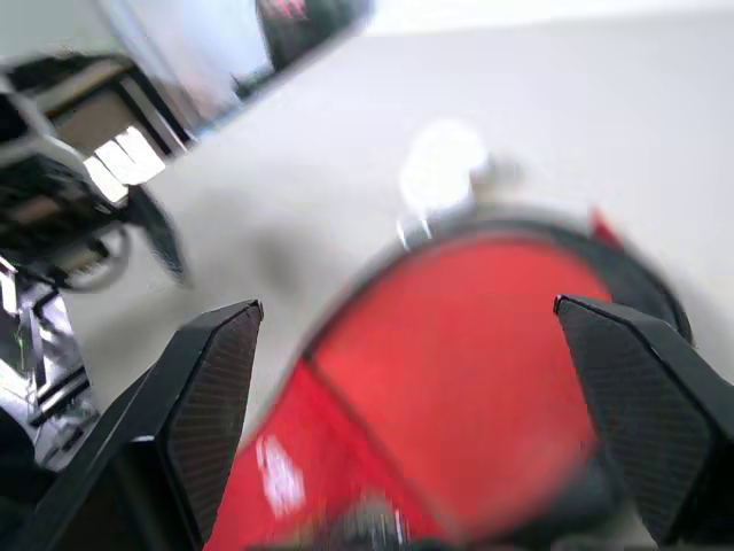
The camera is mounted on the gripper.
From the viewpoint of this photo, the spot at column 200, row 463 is 0.067 metres away.
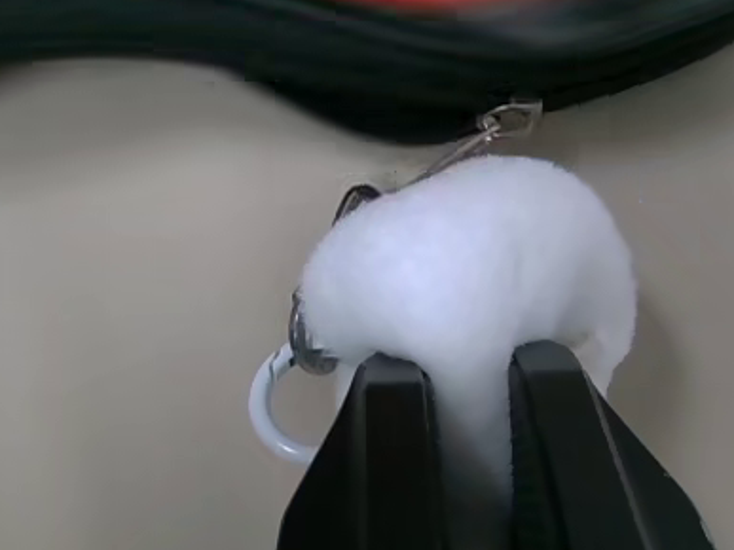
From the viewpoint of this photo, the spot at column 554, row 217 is 0.090 metres away.
